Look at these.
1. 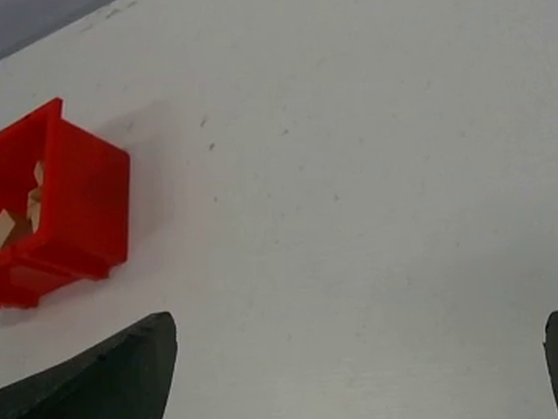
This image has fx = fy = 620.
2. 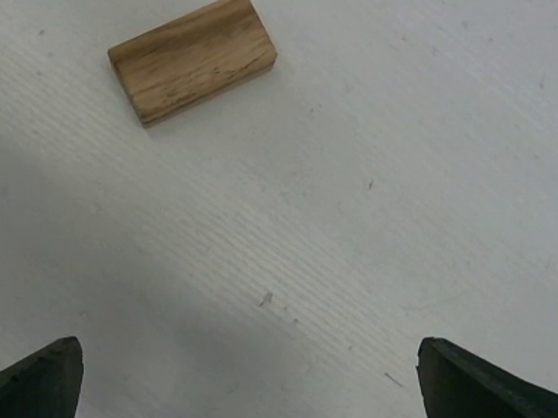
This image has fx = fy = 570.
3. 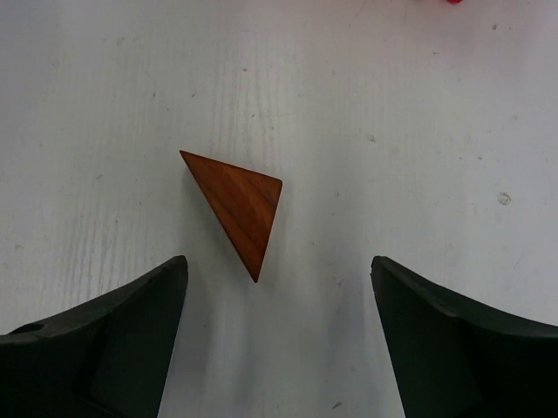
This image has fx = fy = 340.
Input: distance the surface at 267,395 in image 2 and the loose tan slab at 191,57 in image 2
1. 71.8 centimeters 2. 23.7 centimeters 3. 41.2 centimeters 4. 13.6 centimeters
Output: 4
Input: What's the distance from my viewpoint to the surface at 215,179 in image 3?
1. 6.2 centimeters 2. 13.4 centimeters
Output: 2
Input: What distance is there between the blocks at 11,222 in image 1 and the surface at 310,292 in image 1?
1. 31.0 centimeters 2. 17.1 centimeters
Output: 1
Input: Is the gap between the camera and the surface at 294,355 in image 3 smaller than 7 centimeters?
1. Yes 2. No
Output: 2
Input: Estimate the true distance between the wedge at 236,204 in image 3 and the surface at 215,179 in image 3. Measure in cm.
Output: 1.2 centimeters
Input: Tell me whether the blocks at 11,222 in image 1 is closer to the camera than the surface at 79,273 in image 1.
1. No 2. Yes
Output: 1
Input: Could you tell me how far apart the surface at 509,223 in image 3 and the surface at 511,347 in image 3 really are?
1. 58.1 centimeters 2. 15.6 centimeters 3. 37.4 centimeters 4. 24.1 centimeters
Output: 2
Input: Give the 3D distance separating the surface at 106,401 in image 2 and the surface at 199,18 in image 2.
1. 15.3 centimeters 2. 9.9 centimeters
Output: 1
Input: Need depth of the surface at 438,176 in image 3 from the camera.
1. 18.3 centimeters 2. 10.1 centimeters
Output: 1
